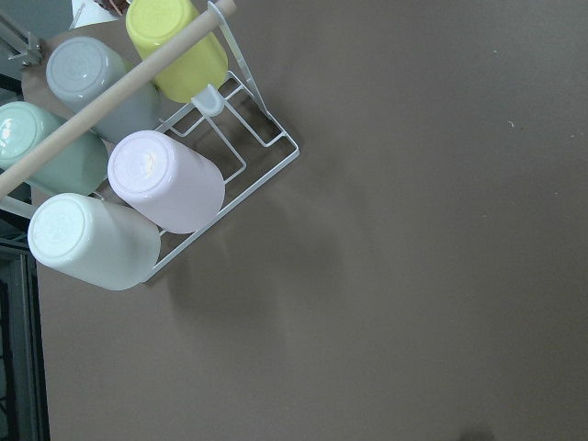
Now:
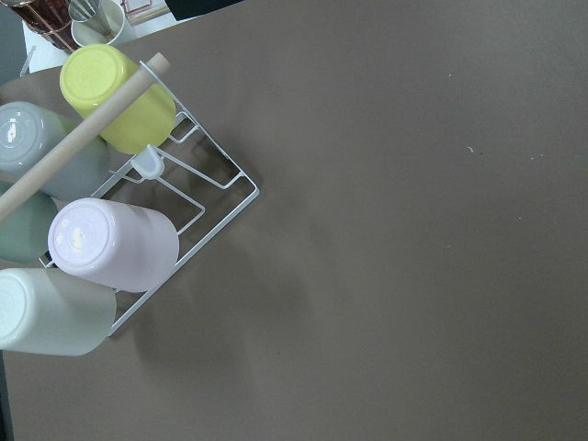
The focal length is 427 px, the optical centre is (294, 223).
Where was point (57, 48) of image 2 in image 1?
[103, 8]
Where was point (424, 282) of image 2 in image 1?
[458, 249]
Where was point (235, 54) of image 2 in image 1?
[283, 19]
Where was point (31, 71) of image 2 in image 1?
[79, 25]
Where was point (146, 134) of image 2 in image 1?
[200, 82]
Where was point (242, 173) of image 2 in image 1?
[284, 133]
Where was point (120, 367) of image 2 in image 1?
[153, 312]
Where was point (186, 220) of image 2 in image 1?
[228, 173]
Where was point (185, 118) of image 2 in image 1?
[231, 77]
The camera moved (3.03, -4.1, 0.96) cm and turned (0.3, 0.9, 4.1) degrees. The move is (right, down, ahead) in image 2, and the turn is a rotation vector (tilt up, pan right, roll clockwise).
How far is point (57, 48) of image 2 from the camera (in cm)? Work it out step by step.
Same point in image 1: (103, 8)
Lens distortion: small
Without the rotation = (103, 8) rotated by (-0.3, -0.9, -4.1) degrees = (80, 24)
Shift in y = 24 - 48 = -24 px
Pixels from centre = 24 - 223 = -199 px
Depth = (focal length * move down - pixels from centre * move ahead) / shift = (427 * (-4.1) - (-199) * 0.96) / (-24) = (-1750.7 - (-191.04)) / (-24) = -1559.66 / (-24) = 65.0 cm
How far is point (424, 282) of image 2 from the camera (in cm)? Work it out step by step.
Same point in image 1: (458, 249)
Lens distortion: small
Without the rotation = (458, 249) rotated by (-0.3, -0.9, -4.1) degrees = (452, 240)
Shift in y = 240 - 282 = -42 px
Pixels from centre = 240 - 223 = 17 px
Depth = (focal length * move down - pixels from centre * move ahead) / shift = (427 * (-4.1) - 17 * 0.96) / (-42) = (-1750.7 - 16.32) / (-42) = -1767.02 / (-42) = 42.1 cm
